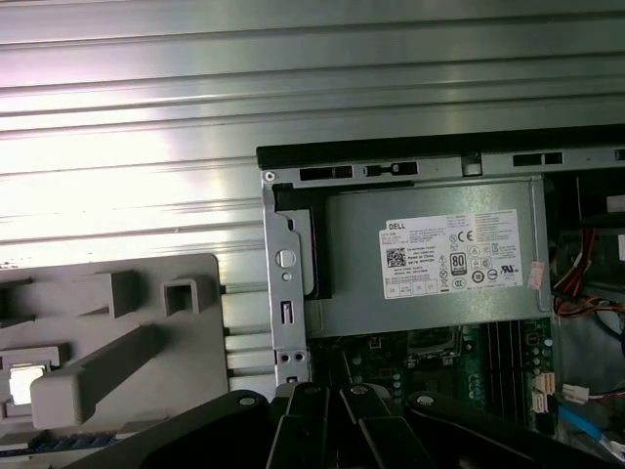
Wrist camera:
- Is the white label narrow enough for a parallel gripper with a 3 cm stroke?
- no
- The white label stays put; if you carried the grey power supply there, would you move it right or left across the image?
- right
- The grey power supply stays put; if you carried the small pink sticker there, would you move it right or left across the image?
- left
